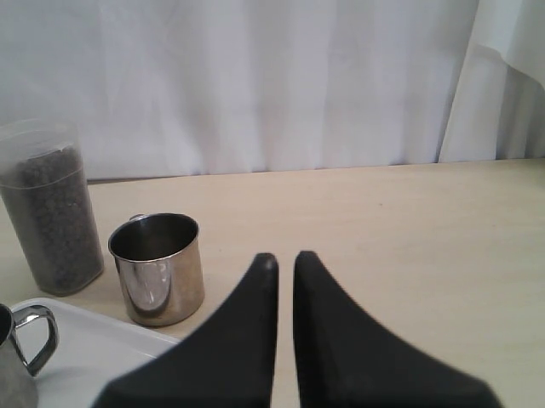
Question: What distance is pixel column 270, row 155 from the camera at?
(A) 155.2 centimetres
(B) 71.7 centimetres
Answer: (B) 71.7 centimetres

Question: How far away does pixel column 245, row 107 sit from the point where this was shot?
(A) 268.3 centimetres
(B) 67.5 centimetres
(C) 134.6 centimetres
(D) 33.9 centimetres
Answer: (B) 67.5 centimetres

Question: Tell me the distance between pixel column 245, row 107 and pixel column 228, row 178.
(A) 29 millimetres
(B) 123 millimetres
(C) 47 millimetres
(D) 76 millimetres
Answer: (B) 123 millimetres

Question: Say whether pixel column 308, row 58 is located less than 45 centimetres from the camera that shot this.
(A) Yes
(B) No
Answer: (B) No

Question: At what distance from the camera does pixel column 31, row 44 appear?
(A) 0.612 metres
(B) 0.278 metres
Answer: (A) 0.612 metres

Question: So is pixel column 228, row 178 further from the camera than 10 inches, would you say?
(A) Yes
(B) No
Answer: (A) Yes

